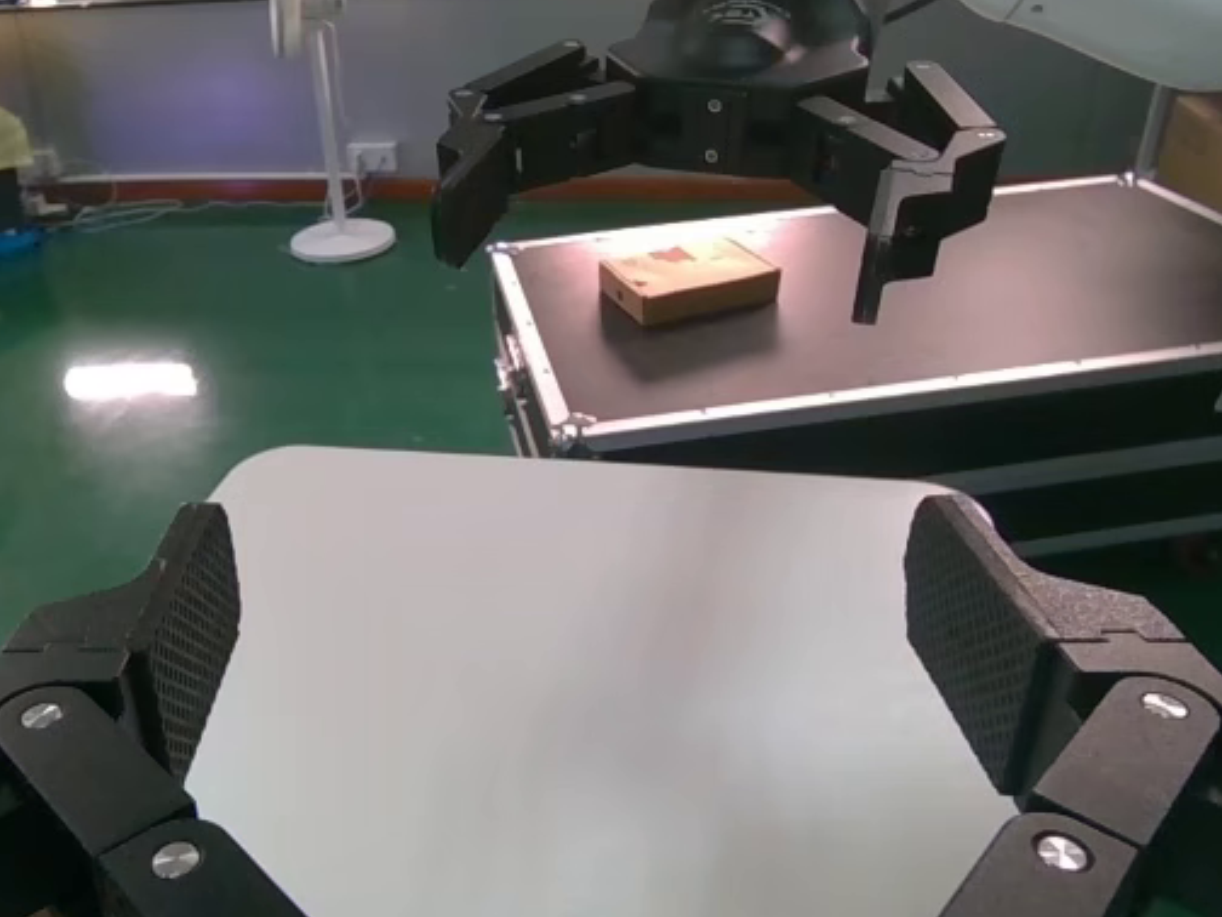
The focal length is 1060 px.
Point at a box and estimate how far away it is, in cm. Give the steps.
Position in the image: (701, 277)
Opposite edges: (605, 295), (778, 266)
Apparent size = √((778 - 605)² + (295 - 266)²) = 175 px
Actual size ≈ 28.2 cm
Distance = focal length · actual size / apparent size = 1060 · 28.2 / 175 = 170.8 cm
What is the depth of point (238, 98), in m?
3.825
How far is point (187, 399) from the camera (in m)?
2.741
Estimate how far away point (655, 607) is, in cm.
68.8
